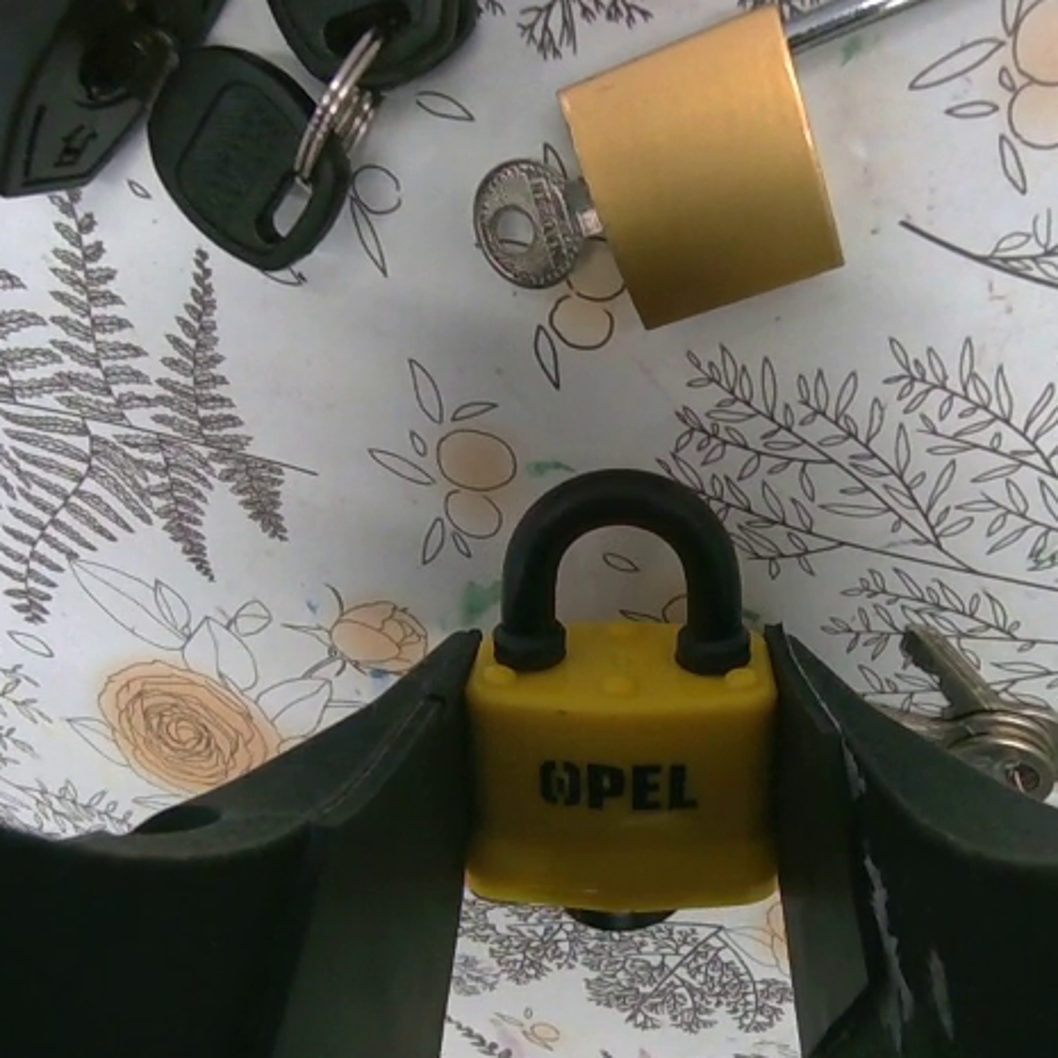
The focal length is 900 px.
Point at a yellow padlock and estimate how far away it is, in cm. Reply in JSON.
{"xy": [622, 736], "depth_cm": 12.0}
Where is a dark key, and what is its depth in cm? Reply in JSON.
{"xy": [228, 121], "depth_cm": 10.2}
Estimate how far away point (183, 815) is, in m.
0.077
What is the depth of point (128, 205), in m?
0.127
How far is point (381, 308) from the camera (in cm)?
12.9
